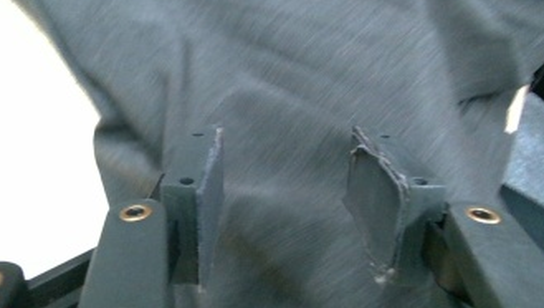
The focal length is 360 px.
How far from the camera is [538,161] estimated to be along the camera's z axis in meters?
1.195

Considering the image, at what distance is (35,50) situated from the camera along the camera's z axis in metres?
0.199

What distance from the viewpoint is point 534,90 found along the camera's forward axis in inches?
43.66

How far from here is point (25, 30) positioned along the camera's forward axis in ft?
0.665

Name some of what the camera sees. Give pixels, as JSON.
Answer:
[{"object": "grey cloth", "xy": [305, 38]}]
